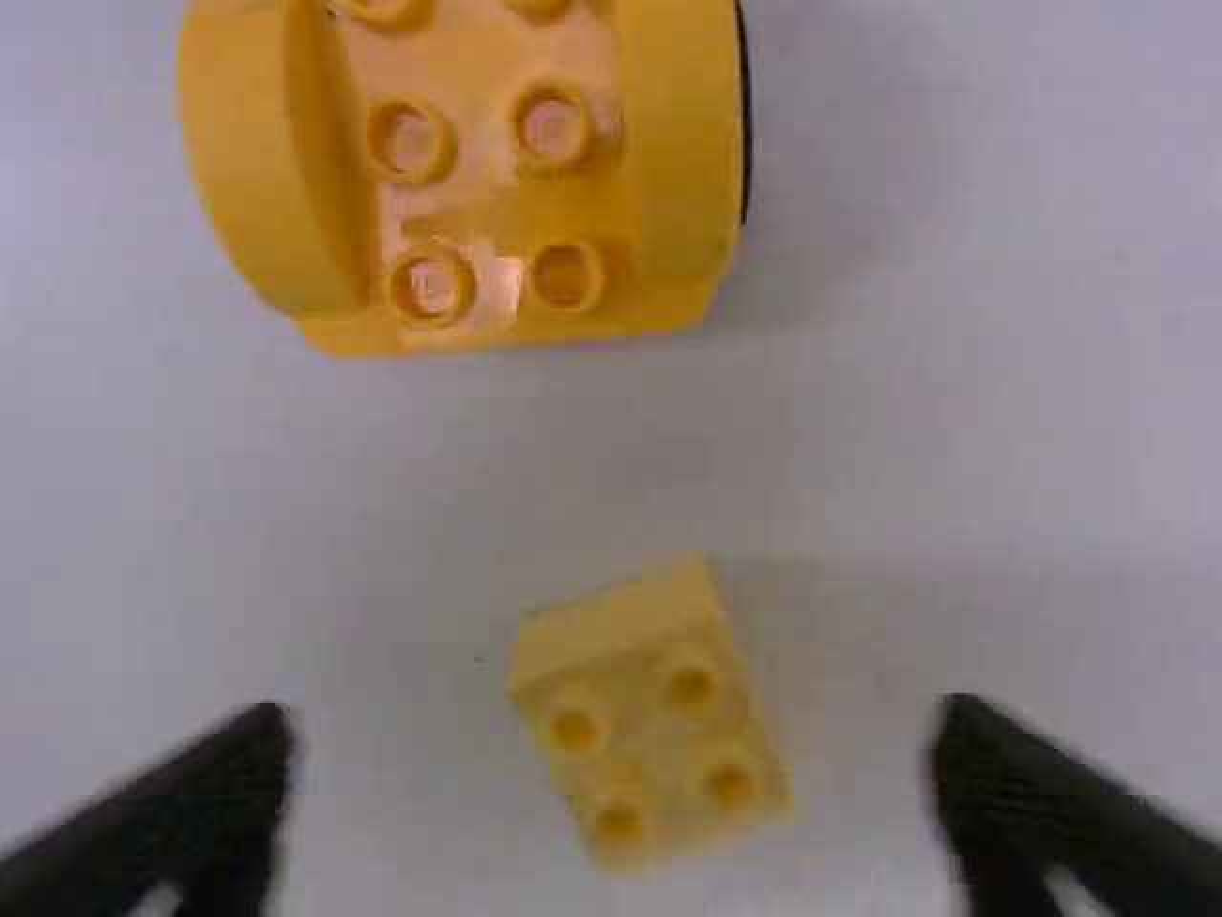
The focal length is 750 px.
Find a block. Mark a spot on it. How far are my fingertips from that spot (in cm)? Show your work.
Where the fingertips would meet: at (618, 742), depth ≈ 9.5 cm
Block: at (631, 692), depth ≈ 9.8 cm
Ahead = object depth − fingertip depth = 9.8 − 9.5 = 0.3 cm
Right of the fingertips ≈ 0.2 cm
Down from the fingertips ≈ -0.5 cm
Straight-line distance = √(ahead² + right² + down²) = √(0.3² + 0.2² + (-0.5)²) = 0.6 cm
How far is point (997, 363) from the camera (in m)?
0.108
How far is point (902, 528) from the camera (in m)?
0.115
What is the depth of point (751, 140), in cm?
9.9
